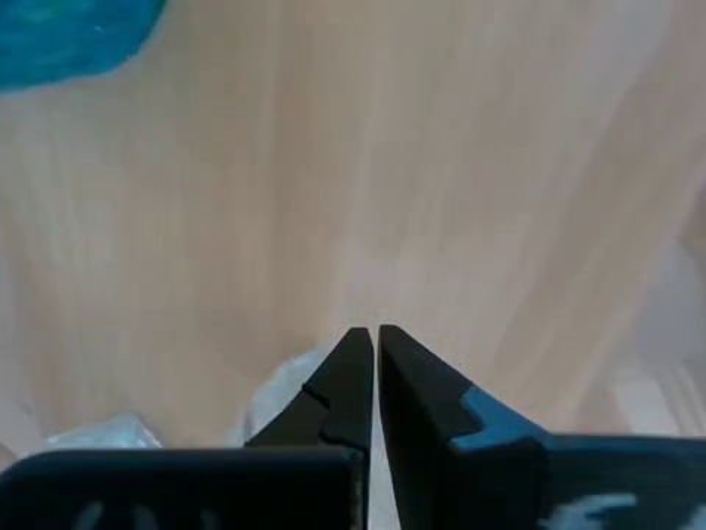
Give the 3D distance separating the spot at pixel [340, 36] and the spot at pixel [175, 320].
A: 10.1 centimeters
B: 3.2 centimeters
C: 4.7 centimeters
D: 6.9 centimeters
A: 10.1 centimeters
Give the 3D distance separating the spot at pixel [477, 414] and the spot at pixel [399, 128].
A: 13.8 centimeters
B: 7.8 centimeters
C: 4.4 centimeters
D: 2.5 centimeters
B: 7.8 centimeters
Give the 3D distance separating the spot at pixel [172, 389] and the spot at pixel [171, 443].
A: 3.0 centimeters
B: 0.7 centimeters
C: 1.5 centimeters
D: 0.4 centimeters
A: 3.0 centimeters
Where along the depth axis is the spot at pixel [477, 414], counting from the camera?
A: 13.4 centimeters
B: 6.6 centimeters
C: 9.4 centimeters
B: 6.6 centimeters
